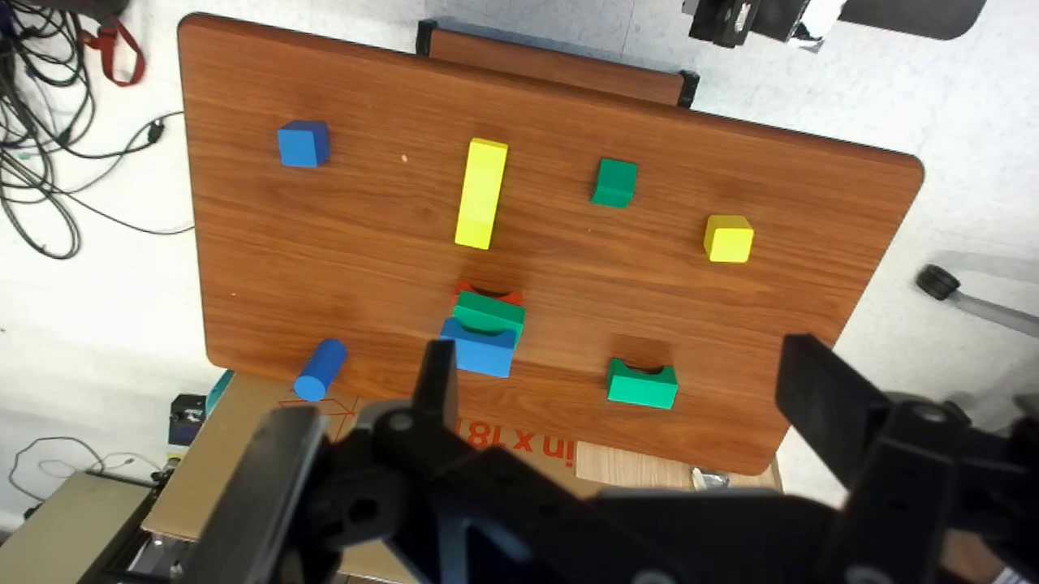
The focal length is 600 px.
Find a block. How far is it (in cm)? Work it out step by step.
Position in the image: (730, 232)
Edge pixels: (705, 237), (752, 240)
Apparent span = √((752 - 705)² + (240 - 237)²) = 47 px
True span ≈ 3.5 cm
Distance from the camera = focal length × true span / apparent span = 600 × 3.5 / 47 = 44.7 cm
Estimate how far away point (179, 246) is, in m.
1.394
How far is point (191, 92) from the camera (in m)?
0.474
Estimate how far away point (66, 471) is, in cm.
183.7
